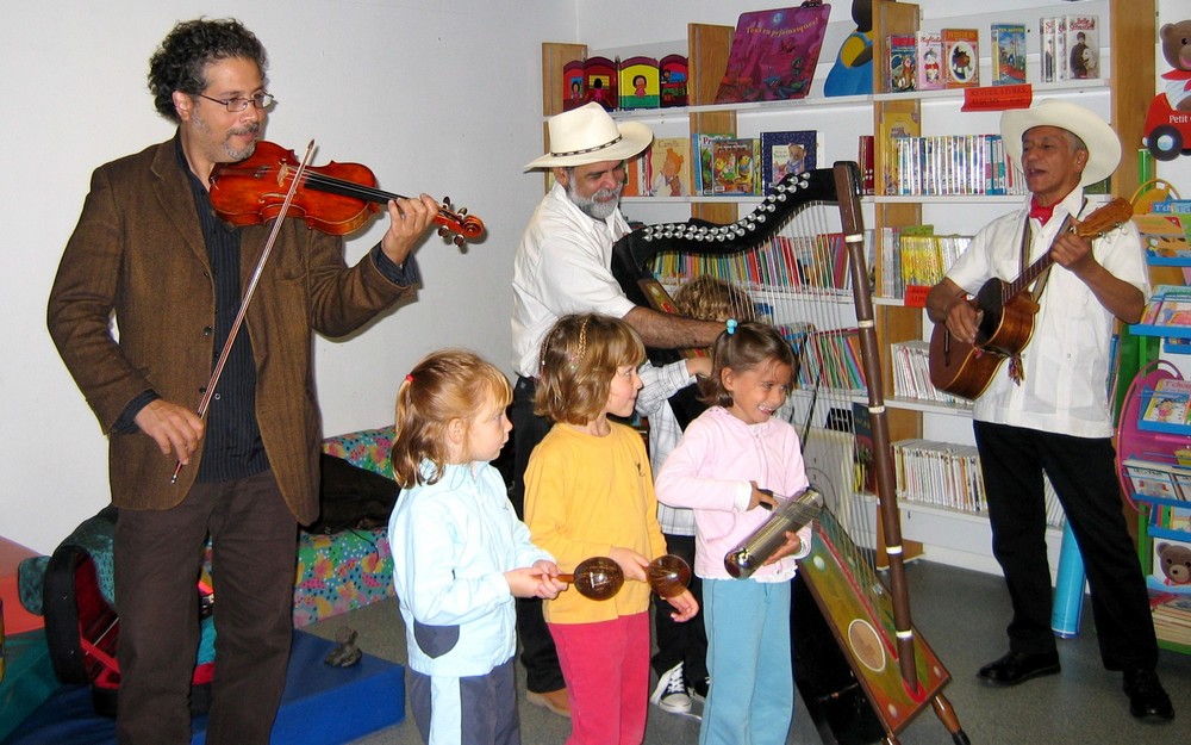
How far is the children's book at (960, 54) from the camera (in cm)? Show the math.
Edge pixels: (960, 28), (961, 88)
Physical size ≈ 21.5 cm
Apparent size = √((961 − 960)² + (88 − 28)²) = 60 px
Focal length ≈ 1130 px
Depth = focal length × physical size ÷ apparent size = 1130 × 21.5 ÷ 60 = 404.9 cm
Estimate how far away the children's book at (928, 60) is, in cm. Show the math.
Edge pixels: (930, 32), (930, 90)
Physical size ≈ 21.1 cm
Apparent size = 90 − 32 = 58 px
Depth = focal length × physical size ÷ apparent size = 1130 × 21.1 ÷ 58 = 411.1 cm
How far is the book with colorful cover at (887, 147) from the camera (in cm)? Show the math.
Edge pixels: (898, 111), (895, 194)
Physical size ≈ 31.2 cm
Apparent size = √((898 − 895)² + (194 − 111)²) = 83 px
Depth = focal length × physical size ÷ apparent size = 1130 × 31.2 ÷ 83 = 424.8 cm
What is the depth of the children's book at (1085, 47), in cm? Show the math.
Edge pixels: (1082, 15), (1083, 79)
Physical size ≈ 21.7 cm
Apparent size = √((1083 − 1082)² + (79 − 15)²) = 64 px
Depth = focal length × physical size ÷ apparent size = 1130 × 21.7 ÷ 64 = 383.1 cm
